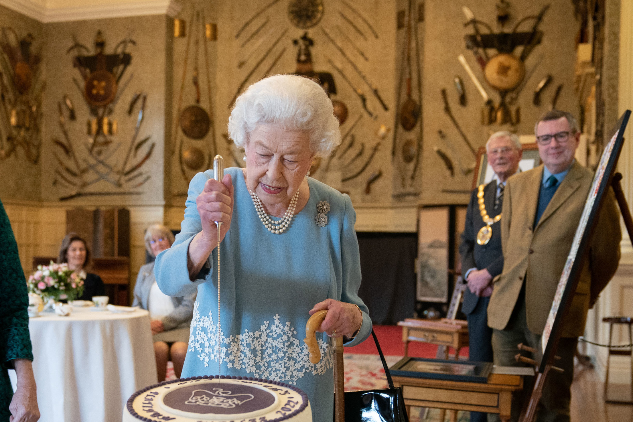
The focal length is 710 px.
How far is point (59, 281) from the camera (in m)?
4.492
